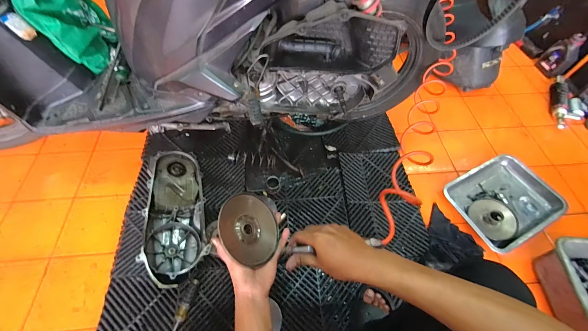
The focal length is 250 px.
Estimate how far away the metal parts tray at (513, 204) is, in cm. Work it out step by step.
Opposite edges: (474, 167), (533, 236)
Physical span ≈ 31.7 cm
Span in the image = √((533 − 474)² + (236 − 167)²) = 91 px
Distance from the camera = focal length × physical span / span in the image = 250 × 31.7 / 91 = 87.1 cm
